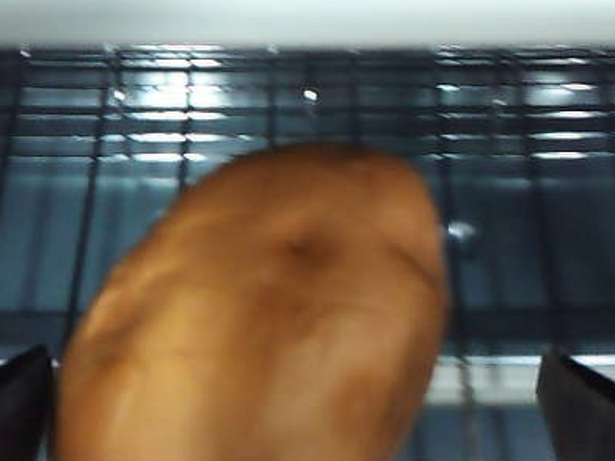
which is nearer, pixel column 171, row 65 or the potato at pixel column 267, row 358

potato at pixel column 267, row 358

Tell me: pixel column 211, row 71 or pixel column 41, row 421, which is nearer the camera?

pixel column 41, row 421

Let me check the distance from the potato at pixel column 267, row 358 to pixel column 265, row 267. I need it in mm. Roughly is fine. Just the number.

15

In three-dimensional space, how far apart are pixel column 211, row 71 and pixel column 444, row 66, in mm? Roughly is fine. Just the number.

86

